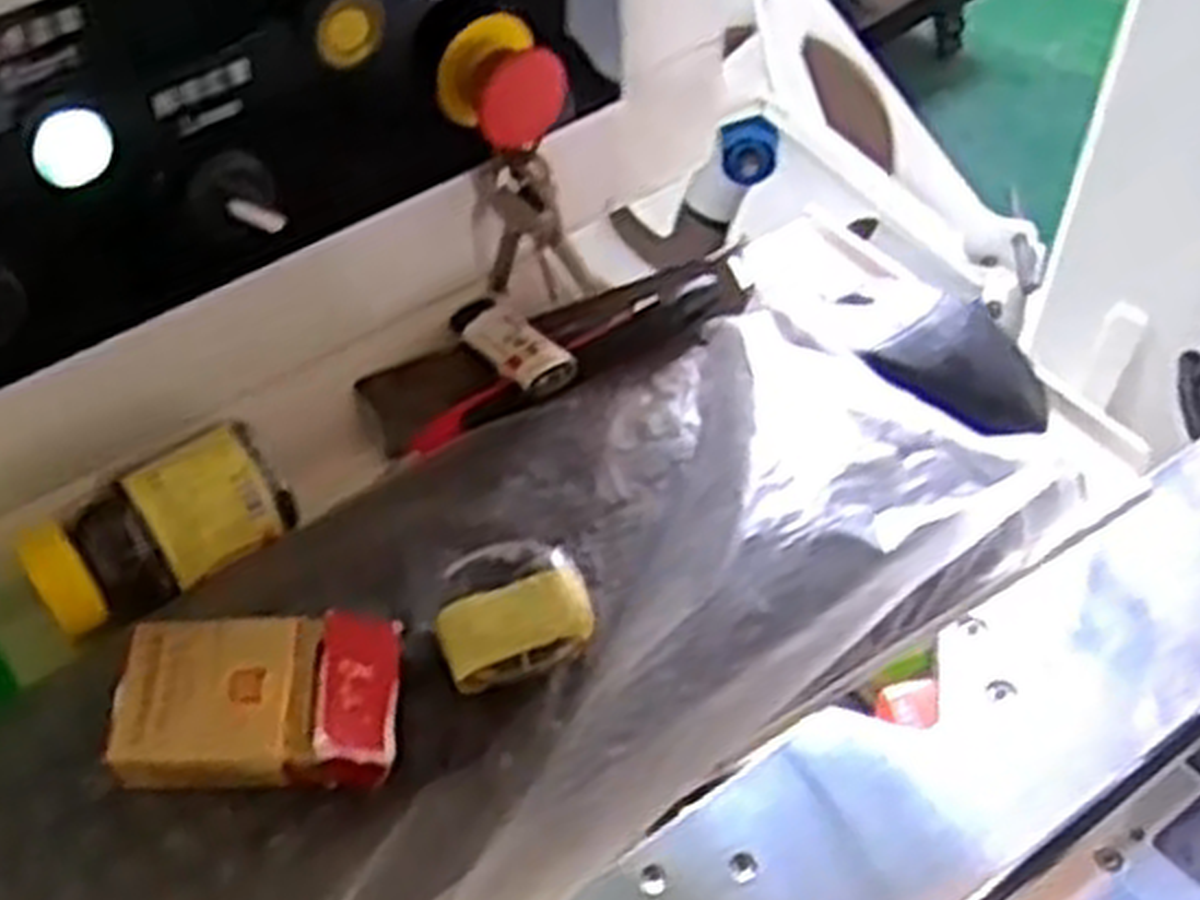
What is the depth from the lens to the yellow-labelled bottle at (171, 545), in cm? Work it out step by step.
Edges: (38, 602), (266, 468)
True span across the view ~ 10.2 cm
Span in pixels = sqrt((266 - 38)**2 + (602 - 468)**2) = 264 px
Focal length ~ 1410 px
Depth = focal length * true span / span in pixels = 1410 * 10.2 / 264 = 54.5 cm
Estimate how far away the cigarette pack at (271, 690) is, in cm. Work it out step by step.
Edges: (112, 701), (399, 699)
True span across the view ~ 9.8 cm
Span in pixels = sqrt((399 - 112)**2 + (701 - 699)**2) = 287 px
Depth = focal length * true span / span in pixels = 1410 * 9.8 / 287 = 48.1 cm
